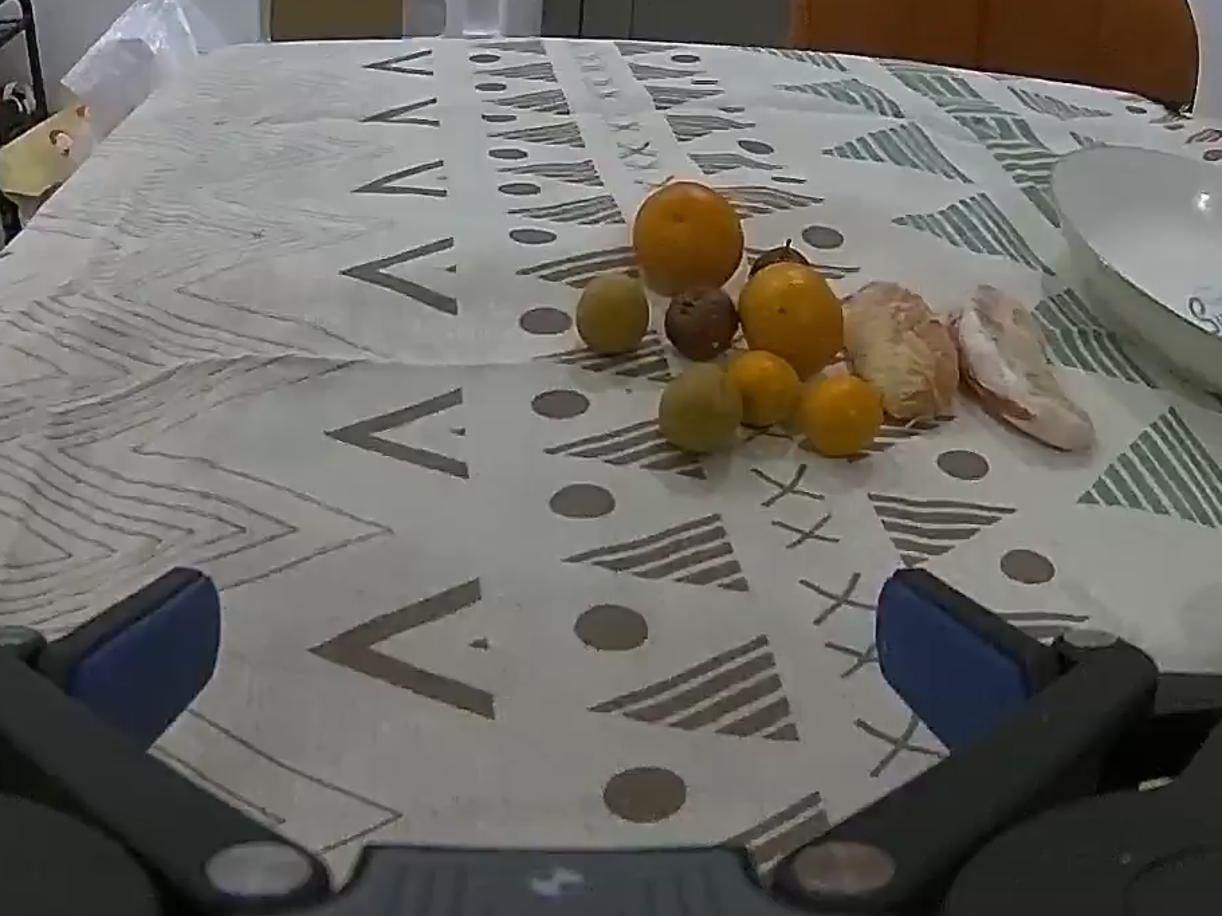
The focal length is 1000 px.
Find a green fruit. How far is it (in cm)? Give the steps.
Pixel: (699, 409)
Endpoints: (700, 365), (700, 453)
Size in the image = 453 - 365 = 88 px
Real size ≈ 2.7 cm
Depth = focal length × real size / size in the image = 1000 × 2.7 / 88 = 30.7 cm
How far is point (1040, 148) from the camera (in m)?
0.54
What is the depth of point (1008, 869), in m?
0.06
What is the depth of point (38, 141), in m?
1.60
